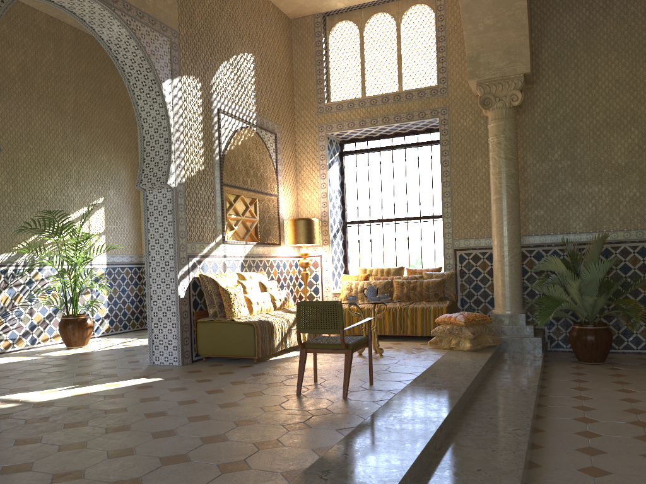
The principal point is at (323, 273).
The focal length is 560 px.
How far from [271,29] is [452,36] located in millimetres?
4206

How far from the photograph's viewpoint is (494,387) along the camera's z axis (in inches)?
315

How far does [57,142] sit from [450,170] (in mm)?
9484

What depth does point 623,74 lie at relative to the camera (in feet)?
37.3

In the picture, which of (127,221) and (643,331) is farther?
(127,221)

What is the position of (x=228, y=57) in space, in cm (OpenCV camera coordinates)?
(-194, -444, 1147)

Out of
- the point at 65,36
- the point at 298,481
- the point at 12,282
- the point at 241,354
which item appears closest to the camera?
the point at 298,481

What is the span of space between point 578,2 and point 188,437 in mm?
11619

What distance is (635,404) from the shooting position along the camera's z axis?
7533 millimetres

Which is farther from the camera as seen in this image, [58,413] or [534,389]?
[534,389]

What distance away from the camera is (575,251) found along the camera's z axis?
35.7 ft

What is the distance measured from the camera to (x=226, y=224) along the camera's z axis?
1159 centimetres

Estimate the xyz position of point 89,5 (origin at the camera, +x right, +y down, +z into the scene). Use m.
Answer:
(-3.49, -3.99, 8.33)

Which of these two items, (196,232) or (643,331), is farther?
(643,331)

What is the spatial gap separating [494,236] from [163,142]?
6.81 metres

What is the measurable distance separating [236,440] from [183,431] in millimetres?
703

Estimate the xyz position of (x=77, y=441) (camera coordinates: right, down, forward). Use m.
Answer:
(-2.42, 1.66, 5.51)

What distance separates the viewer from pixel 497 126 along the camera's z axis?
11.5 metres

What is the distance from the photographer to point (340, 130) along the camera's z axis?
45.2 feet

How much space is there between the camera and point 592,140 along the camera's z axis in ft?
38.1

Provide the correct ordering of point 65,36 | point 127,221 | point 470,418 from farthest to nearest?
point 127,221
point 65,36
point 470,418

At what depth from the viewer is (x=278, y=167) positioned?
526 inches

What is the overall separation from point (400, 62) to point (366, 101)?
47.6 inches
